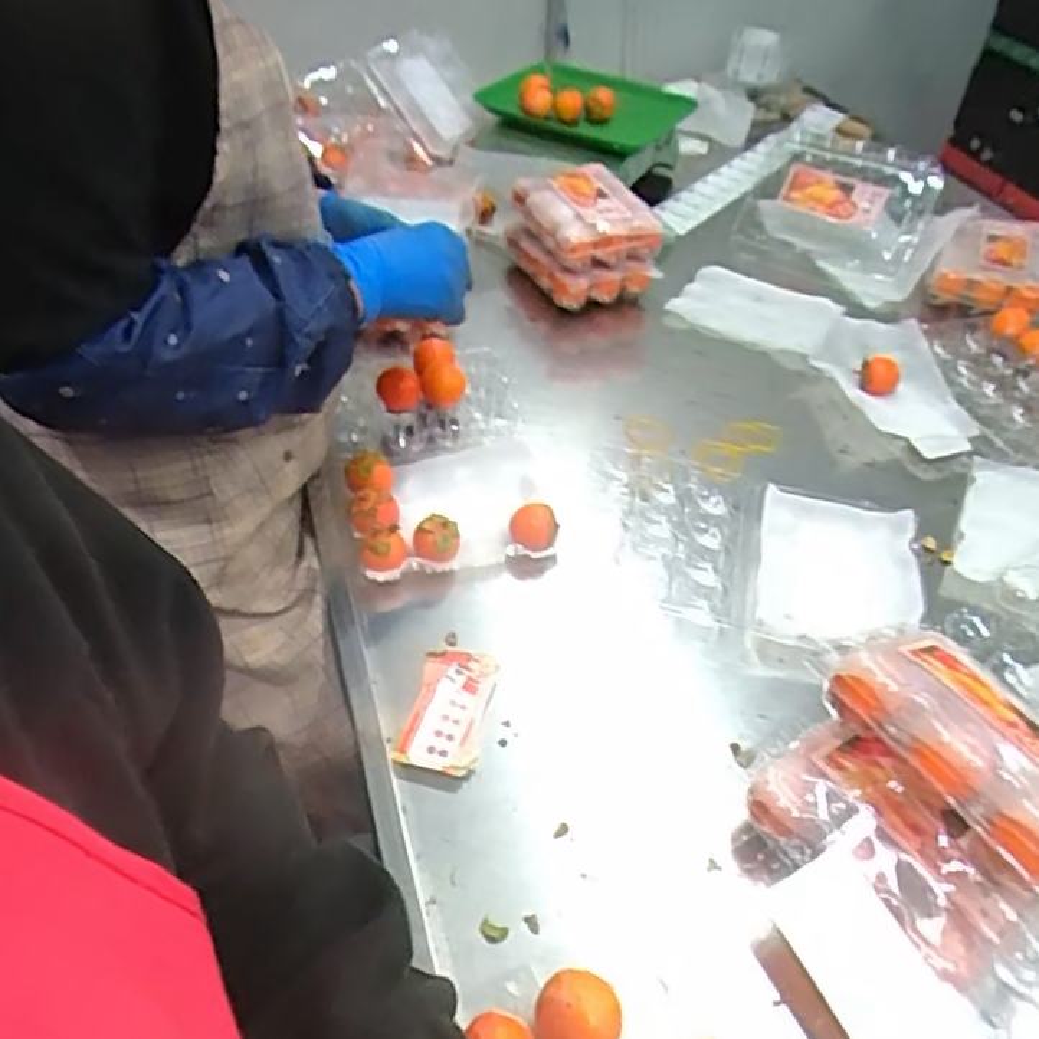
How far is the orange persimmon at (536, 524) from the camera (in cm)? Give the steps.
Edges: (533, 501), (533, 552)
Real size ~ 4.6 cm
Size in the image = 552 - 501 = 51 px
Focal length ~ 850 px
Distance from the camera = focal length * real size / size in the image = 850 * 4.6 / 51 = 76.7 cm
